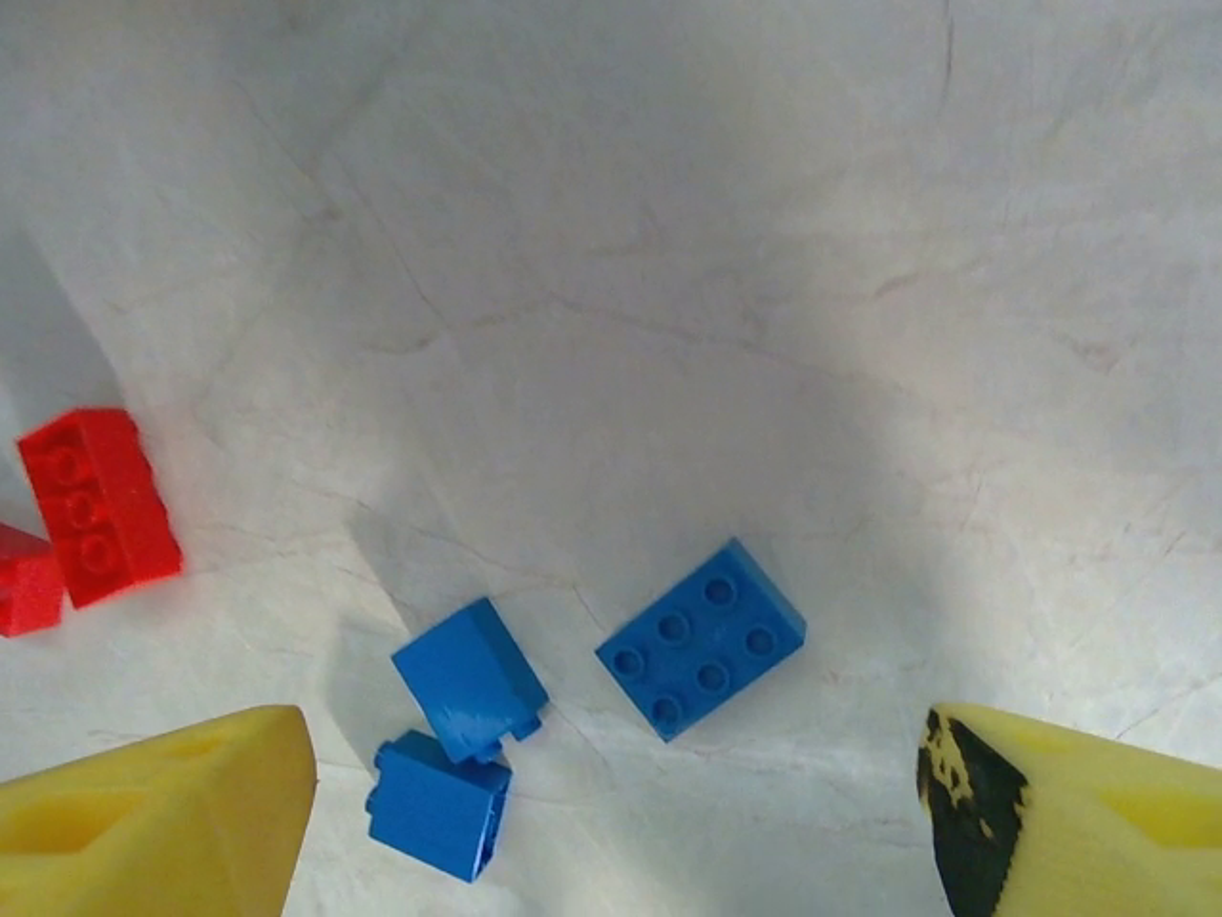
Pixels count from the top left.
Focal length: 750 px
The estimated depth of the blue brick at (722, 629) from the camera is 19.5 cm.
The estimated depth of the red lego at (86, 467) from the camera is 25.5 cm.
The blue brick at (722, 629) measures 3.1 cm across.
